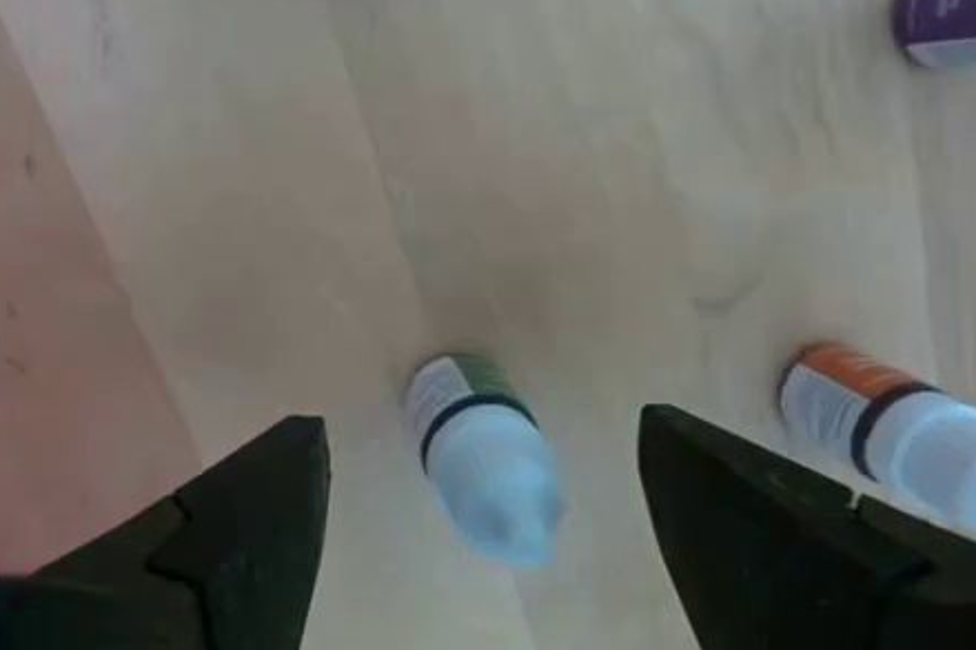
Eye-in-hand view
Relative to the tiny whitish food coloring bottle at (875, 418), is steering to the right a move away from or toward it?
toward
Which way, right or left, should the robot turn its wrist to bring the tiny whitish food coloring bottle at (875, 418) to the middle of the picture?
right
